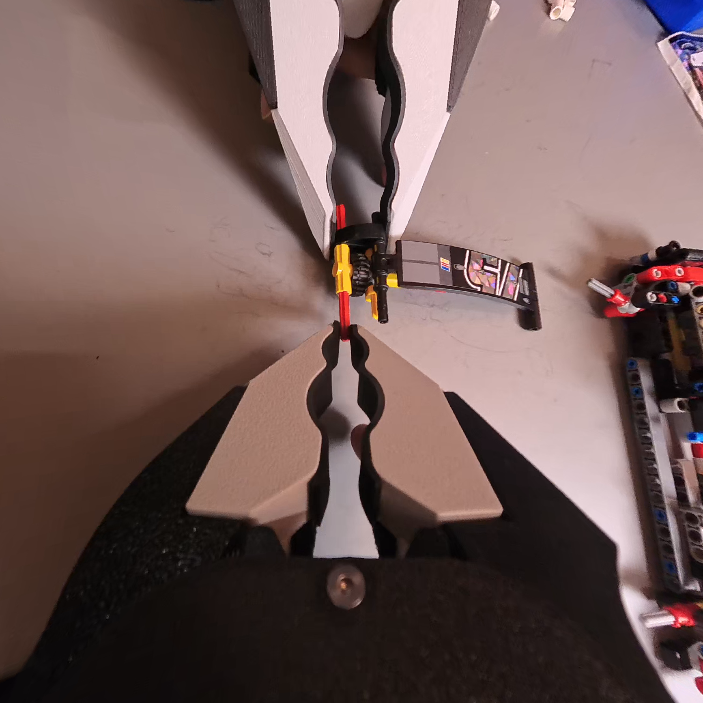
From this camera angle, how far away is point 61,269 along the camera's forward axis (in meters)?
0.15

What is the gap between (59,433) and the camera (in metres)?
0.13

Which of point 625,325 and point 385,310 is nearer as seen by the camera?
point 385,310

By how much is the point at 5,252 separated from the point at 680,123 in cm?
44.0

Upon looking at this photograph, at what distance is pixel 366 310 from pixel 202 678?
14.8 centimetres

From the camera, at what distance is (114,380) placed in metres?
0.14

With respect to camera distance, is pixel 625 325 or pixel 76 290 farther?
pixel 625 325

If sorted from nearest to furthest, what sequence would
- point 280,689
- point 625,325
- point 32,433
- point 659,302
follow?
point 280,689
point 32,433
point 659,302
point 625,325

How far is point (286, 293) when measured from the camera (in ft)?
0.54

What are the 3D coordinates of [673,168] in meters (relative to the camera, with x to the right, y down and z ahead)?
(0.234, -0.133, 0.244)

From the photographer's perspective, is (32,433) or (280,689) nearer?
(280,689)

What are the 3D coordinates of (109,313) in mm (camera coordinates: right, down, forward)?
(-110, -17, 147)

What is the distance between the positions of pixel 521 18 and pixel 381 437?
336mm

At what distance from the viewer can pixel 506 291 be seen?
0.17 metres

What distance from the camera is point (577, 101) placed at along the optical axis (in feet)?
0.78

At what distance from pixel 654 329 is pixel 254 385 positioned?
219 millimetres

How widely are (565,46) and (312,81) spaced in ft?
0.81

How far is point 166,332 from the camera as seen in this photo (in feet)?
0.49

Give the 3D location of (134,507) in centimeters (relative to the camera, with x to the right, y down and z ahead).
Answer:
(-4.3, 3.1, 6.3)

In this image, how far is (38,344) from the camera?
0.14m

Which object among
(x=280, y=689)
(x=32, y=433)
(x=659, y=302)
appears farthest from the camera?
(x=659, y=302)

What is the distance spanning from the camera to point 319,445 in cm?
7.7

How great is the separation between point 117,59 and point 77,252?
112 mm
